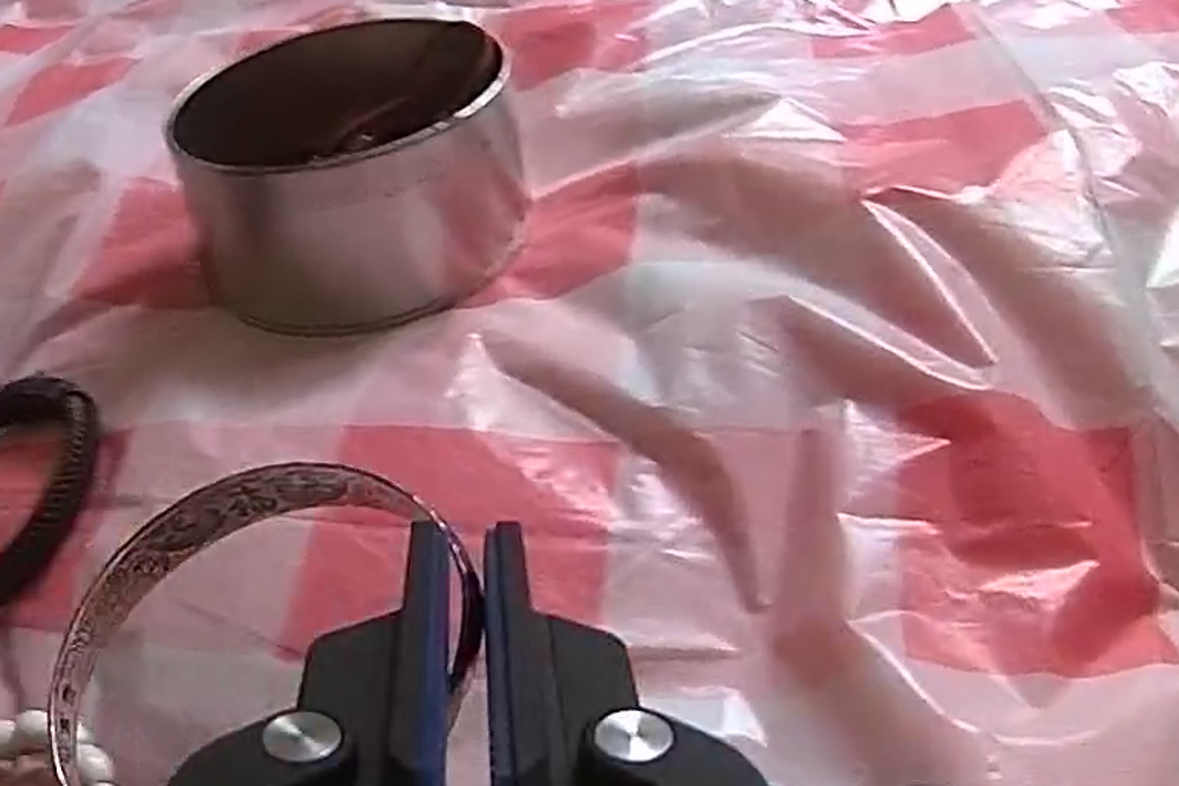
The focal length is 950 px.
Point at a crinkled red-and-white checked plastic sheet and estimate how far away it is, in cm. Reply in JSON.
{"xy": [1077, 337], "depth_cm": 16.2}
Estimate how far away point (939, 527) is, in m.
0.15
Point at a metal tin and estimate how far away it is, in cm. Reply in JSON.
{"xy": [354, 186], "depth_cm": 22.0}
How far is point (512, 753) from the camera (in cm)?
8.0
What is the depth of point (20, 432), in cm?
23.5
